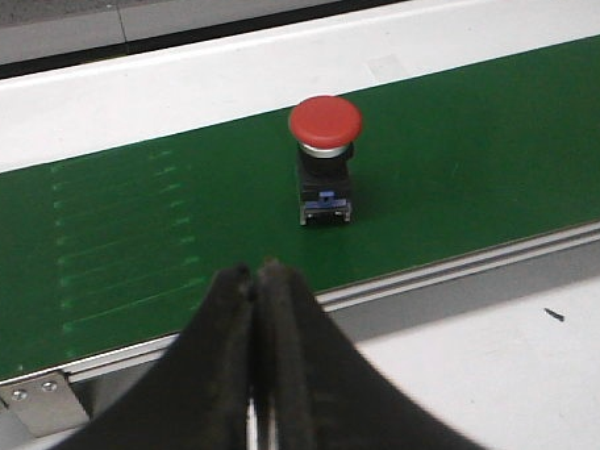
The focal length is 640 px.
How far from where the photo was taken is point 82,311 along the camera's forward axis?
0.356 meters

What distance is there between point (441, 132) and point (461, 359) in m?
0.144

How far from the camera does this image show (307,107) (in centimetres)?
34.0

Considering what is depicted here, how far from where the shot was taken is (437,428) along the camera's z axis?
2.84 inches

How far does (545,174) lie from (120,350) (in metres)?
0.272

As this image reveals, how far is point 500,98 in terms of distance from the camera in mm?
450

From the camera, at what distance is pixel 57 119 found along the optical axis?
541 mm

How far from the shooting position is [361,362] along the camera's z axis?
8.6 centimetres

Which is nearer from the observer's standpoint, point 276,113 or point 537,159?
point 537,159

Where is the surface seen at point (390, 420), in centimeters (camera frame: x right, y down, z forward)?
(1.0, 2.1, 7.3)

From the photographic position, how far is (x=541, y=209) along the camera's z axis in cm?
39.3

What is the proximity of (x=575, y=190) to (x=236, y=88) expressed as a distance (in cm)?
29.0

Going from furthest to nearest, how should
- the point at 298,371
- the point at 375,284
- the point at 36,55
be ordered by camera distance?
1. the point at 36,55
2. the point at 375,284
3. the point at 298,371

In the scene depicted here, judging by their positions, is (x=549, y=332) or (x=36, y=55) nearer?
(x=549, y=332)

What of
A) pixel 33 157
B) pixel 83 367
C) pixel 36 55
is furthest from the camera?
pixel 36 55

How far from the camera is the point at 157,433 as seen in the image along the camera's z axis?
0.225ft

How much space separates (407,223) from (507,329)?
4.02 inches

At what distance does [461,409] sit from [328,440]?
35.1 centimetres

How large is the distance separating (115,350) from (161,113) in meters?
0.259

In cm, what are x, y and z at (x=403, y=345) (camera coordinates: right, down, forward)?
(6.4, 7.5, 42.1)

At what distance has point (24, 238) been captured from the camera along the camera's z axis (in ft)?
1.261

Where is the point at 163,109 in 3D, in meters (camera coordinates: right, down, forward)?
(-0.118, -0.100, 0.547)

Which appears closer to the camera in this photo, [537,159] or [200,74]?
[537,159]
